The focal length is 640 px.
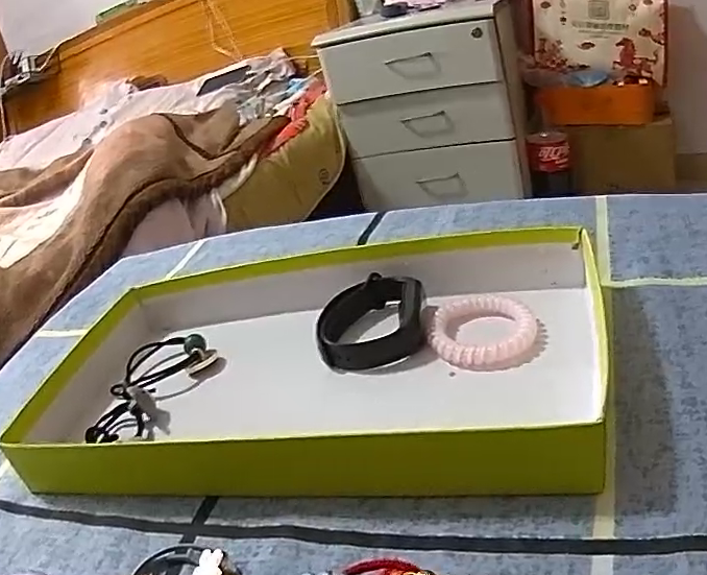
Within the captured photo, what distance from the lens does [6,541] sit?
0.258 m

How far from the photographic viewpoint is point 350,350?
29.2 centimetres

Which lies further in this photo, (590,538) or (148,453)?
(148,453)

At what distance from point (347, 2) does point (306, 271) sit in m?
1.533

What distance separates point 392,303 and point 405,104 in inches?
44.06

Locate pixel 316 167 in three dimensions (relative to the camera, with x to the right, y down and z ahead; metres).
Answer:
(-0.081, -0.264, 1.386)

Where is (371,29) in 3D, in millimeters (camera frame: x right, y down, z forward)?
(30, -563, 1315)

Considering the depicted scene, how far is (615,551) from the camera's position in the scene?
17.6 cm

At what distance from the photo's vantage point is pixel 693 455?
7.90 inches

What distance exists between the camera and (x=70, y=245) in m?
0.879

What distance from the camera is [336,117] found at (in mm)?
1444

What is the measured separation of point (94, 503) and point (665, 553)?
23.9cm

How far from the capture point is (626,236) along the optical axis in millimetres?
350

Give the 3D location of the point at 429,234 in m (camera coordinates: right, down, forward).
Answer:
(0.048, -0.035, 0.412)

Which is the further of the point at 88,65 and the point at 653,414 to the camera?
the point at 88,65

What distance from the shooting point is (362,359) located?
0.958 feet

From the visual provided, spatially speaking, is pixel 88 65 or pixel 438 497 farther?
pixel 88 65

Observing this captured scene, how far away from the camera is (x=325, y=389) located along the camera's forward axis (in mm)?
292

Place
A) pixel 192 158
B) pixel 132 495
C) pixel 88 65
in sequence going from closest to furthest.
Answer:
pixel 132 495
pixel 192 158
pixel 88 65

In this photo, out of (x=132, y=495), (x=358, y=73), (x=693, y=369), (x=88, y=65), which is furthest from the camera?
(x=88, y=65)

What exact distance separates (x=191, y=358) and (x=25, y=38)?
2449 millimetres

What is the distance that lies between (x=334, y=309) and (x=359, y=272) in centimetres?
3.3

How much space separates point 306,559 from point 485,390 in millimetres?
104
